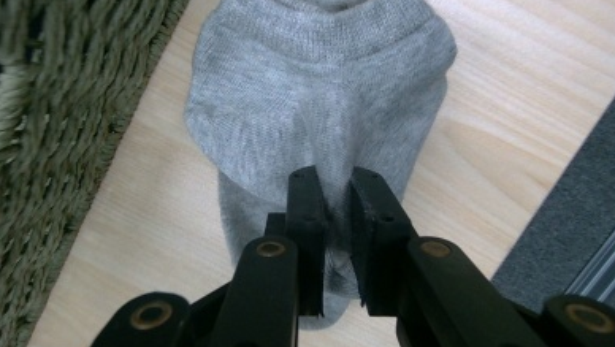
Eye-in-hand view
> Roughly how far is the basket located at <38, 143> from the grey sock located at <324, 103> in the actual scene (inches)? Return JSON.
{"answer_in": 3.7}
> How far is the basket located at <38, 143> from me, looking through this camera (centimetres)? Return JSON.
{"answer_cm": 11.1}
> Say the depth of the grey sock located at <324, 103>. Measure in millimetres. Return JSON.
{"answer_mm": 97}
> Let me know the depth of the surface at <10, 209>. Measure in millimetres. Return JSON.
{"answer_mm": 114}
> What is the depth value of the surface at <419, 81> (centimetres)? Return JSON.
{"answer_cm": 10.7}
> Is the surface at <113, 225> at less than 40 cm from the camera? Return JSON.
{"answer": true}
